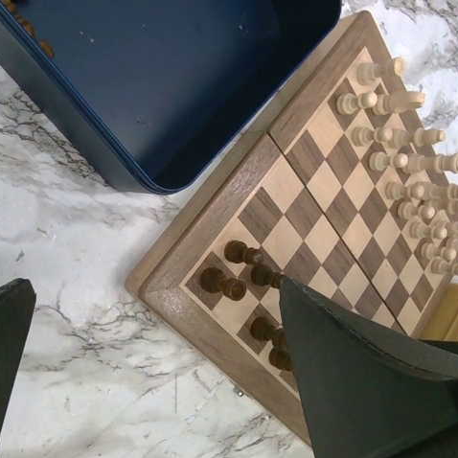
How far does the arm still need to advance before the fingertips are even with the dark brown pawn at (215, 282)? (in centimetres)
Roughly 6.9 centimetres.
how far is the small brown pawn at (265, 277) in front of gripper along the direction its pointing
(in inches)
Roughly 3.3 inches.
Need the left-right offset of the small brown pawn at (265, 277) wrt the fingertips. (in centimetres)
Right 7.2 centimetres.
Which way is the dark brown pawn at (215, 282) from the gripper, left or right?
Right.
